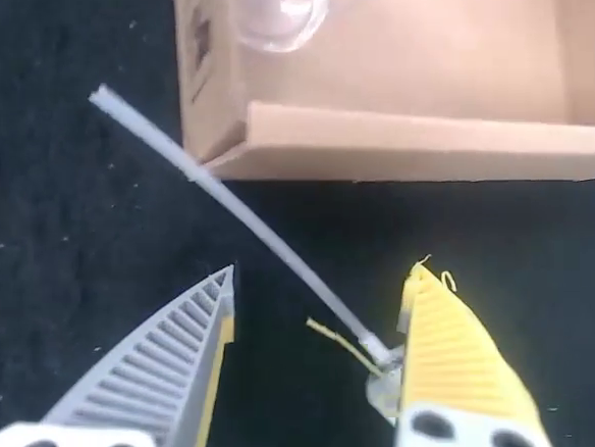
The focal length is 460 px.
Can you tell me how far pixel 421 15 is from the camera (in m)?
0.179

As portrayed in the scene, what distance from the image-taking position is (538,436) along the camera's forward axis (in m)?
0.076

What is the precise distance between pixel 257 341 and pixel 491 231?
106mm

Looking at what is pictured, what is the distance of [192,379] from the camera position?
0.092m

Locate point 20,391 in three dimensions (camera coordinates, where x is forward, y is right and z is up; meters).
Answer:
(0.122, -0.073, -0.044)

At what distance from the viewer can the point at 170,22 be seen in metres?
0.143

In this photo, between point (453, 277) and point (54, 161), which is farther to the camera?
point (453, 277)

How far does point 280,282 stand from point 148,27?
0.293 ft

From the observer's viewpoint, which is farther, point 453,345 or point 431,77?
point 431,77

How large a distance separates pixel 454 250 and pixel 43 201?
0.469ft

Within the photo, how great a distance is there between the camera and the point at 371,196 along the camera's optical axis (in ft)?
0.553

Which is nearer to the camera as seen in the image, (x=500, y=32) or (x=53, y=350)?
(x=53, y=350)

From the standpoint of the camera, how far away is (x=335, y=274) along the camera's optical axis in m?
0.161

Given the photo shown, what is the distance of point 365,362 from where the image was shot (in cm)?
16.1

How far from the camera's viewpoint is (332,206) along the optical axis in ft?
0.532

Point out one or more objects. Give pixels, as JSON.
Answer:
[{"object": "cap", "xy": [384, 383]}]

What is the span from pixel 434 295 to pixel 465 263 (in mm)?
68

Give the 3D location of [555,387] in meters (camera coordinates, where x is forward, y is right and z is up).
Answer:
(0.198, 0.108, -0.068)
